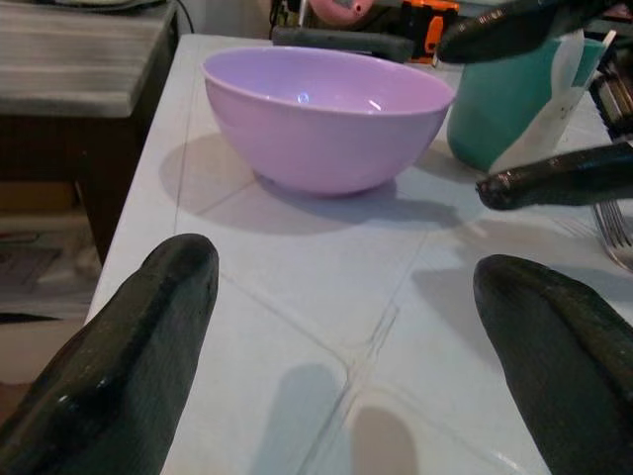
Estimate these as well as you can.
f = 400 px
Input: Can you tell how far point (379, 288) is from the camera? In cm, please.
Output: Roughly 21 cm.
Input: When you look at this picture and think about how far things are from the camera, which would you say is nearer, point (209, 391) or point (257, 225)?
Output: Point (209, 391).
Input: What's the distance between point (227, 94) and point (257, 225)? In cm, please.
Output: Roughly 7 cm.
